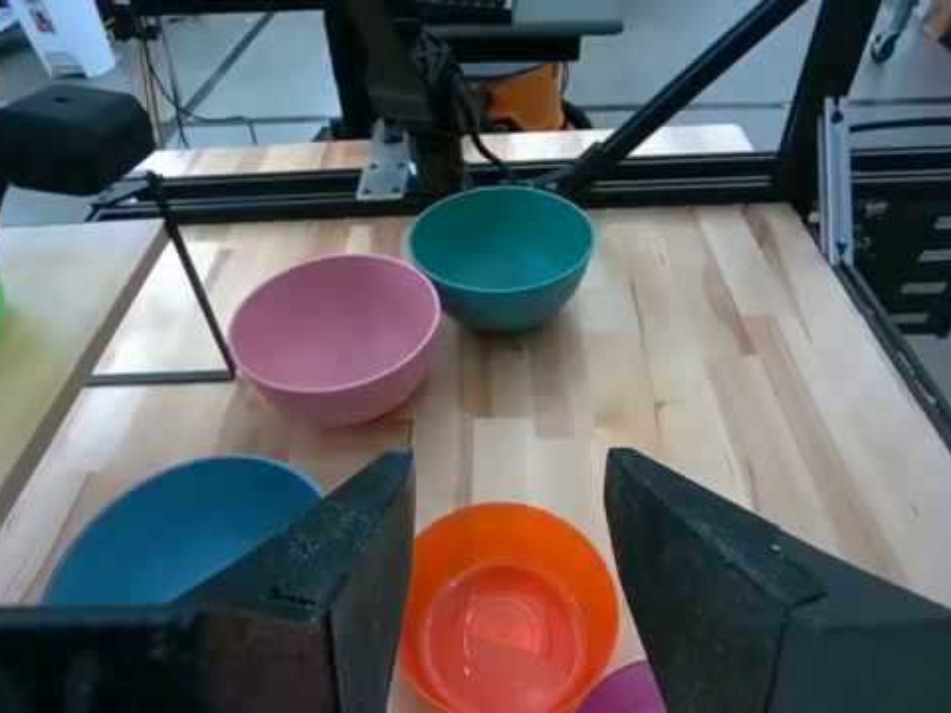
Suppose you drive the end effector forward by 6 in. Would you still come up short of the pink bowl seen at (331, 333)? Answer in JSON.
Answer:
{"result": true}
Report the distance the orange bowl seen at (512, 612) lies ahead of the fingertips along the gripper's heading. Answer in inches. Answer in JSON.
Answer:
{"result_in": 7.8}
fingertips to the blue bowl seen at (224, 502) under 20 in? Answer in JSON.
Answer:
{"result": true}
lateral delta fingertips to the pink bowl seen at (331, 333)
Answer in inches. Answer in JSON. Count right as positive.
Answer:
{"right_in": -4.3}
